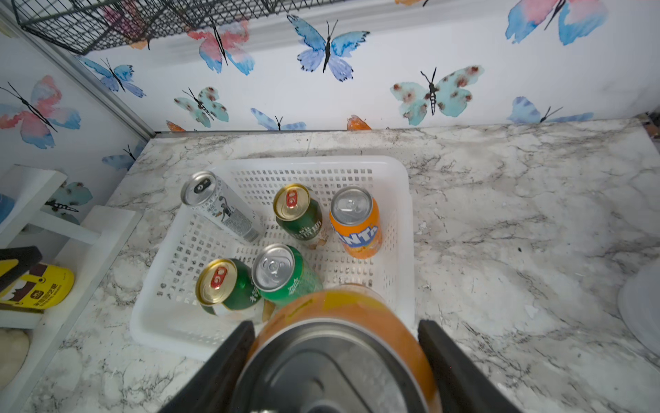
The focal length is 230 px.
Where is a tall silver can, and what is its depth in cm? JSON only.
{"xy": [207, 194], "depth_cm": 30.3}
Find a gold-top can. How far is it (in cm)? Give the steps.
Position in the image: (299, 212)
Edge pixels: (282, 228), (320, 206)
Size in pixels = √((320 - 282)² + (228 - 206)²) = 44 px
Physical size ≈ 5.7 cm
Depth = focal length × physical size / size in pixels = 230 × 5.7 / 44 = 29.8 cm
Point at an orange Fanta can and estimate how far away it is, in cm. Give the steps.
Position in the image: (354, 207)
Edge pixels: (332, 226), (379, 219)
Size in pixels = √((379 - 332)² + (226 - 219)²) = 48 px
Physical size ≈ 5.8 cm
Depth = focal length × physical size / size in pixels = 230 × 5.8 / 48 = 27.8 cm
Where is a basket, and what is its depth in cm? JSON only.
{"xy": [173, 326], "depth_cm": 30.4}
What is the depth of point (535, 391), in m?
0.260
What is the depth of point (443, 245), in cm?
35.6
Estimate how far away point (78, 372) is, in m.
0.382
